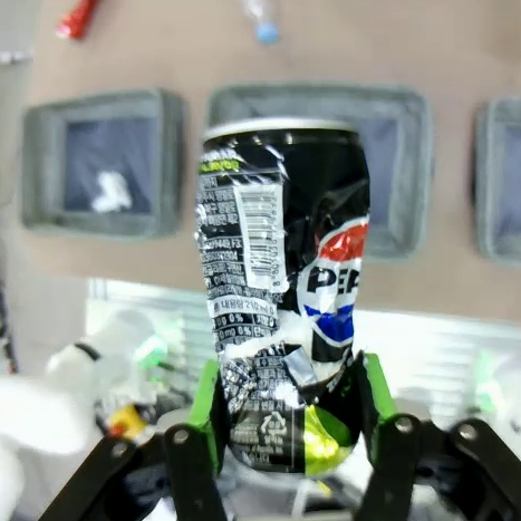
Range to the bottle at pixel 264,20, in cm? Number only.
50
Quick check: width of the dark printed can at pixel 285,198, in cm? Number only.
5
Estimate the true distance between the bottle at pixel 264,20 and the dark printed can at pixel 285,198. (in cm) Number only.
52
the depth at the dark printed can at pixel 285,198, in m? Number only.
0.11
